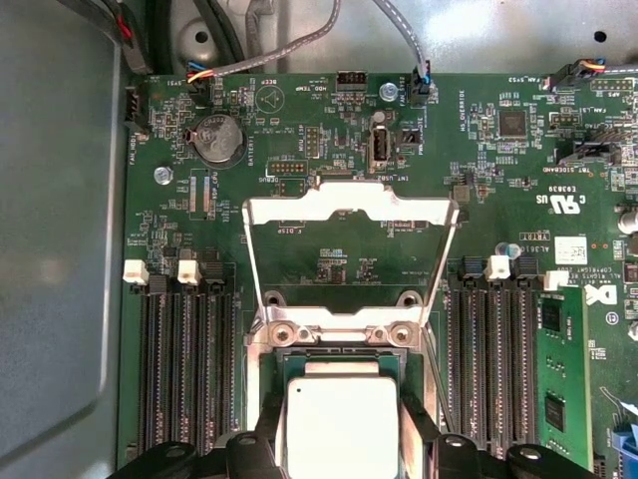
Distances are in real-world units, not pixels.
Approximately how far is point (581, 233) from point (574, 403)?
0.07m

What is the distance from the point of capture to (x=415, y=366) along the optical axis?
0.515ft

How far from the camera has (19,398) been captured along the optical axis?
0.366ft

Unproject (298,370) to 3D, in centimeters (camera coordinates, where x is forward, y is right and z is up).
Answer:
(15.3, -0.8, -4.9)

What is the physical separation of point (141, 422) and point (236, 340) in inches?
2.00

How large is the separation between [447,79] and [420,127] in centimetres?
2.4

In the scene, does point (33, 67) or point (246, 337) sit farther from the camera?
point (246, 337)

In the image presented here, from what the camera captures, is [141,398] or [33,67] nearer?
[33,67]

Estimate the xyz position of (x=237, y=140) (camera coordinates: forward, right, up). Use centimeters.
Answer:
(15.9, -3.3, 4.2)

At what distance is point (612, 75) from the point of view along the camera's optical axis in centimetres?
16.5

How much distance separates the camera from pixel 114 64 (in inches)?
6.31

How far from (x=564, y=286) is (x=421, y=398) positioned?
6.8 cm

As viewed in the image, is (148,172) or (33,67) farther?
(148,172)

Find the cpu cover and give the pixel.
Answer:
(299, 207)

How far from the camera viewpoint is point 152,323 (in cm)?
15.8

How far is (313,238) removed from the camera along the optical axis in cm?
16.3

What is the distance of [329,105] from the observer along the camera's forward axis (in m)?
0.17

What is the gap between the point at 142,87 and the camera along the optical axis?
0.17 m
